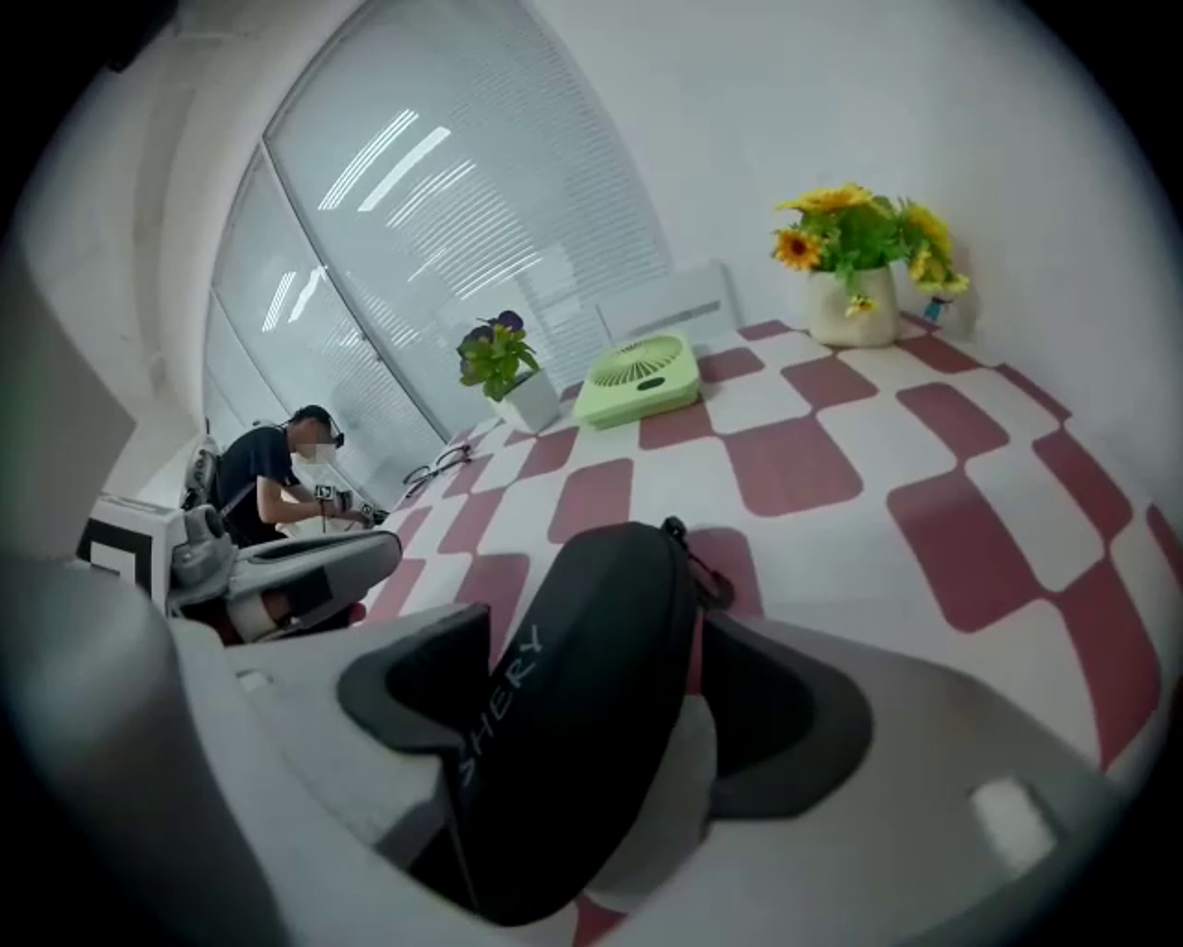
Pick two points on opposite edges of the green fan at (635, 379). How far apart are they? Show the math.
Actual size ~ 12.7 cm
Edge pixels: (579, 396), (695, 363)
Apparent size = sqrt((695 - 579)**2 + (396 - 363)**2) = 121 px
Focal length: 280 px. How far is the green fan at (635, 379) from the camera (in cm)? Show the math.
Distance from the camera = focal length * actual size / apparent size = 280 * 12.7 / 121 = 29.4 cm
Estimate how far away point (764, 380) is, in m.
0.232
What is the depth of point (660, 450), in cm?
22.1
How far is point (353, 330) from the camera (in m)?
0.878
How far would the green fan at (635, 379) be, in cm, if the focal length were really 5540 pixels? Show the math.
Distance from the camera = focal length * actual size / apparent size = 5540 * 12.7 / 121 = 581.5 cm
